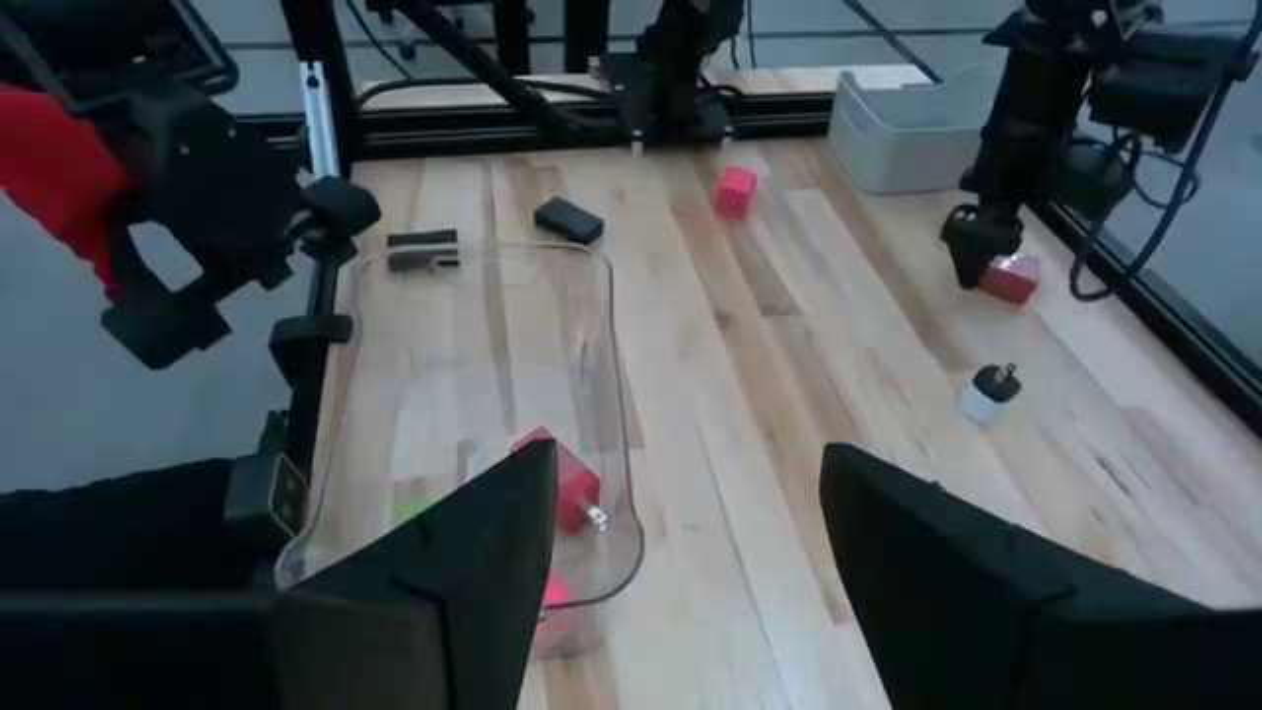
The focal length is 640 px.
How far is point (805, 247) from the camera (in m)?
0.640
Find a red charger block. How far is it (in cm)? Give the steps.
Position in the image: (738, 184)
Edges: (729, 216), (743, 168)
Size in the image = √((743 − 729)² + (216 − 168)²) = 50 px
True size ≈ 5.2 cm
Depth = focal length × true size ÷ size in the image = 640 × 5.2 ÷ 50 = 66.6 cm
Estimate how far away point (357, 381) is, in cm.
49.4
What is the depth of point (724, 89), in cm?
79.1
